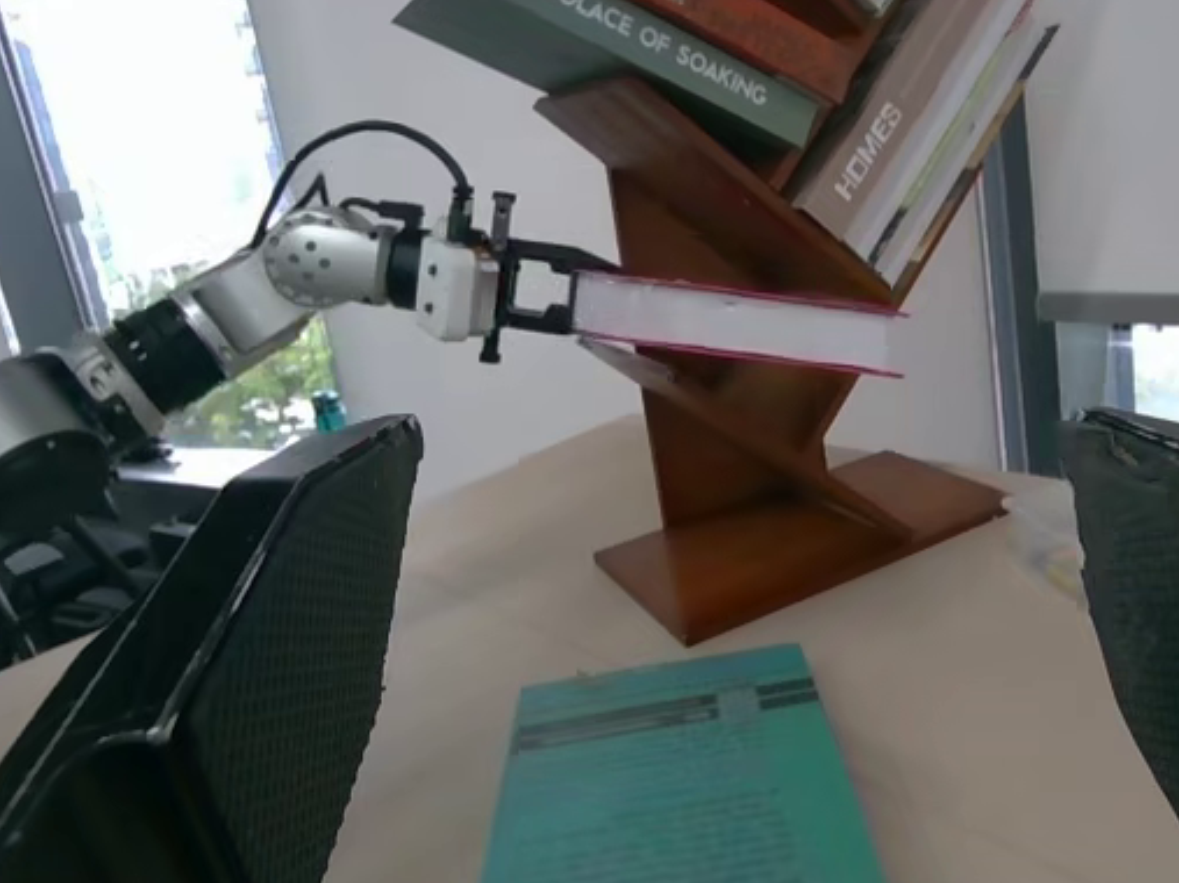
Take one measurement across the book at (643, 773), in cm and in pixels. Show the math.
Real span: about 14.7 cm
Edges: (503, 773), (847, 773)
Apparent span = 847 - 503 = 344 px
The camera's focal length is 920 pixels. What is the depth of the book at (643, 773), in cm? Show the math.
Depth = focal length * real span / apparent span = 920 * 14.7 / 344 = 39.3 cm
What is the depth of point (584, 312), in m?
0.480
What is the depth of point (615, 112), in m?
0.481
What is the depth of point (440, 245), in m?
0.458
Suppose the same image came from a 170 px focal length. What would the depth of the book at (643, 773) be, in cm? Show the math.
Depth = focal length * real span / apparent span = 170 * 14.7 / 344 = 7.3 cm
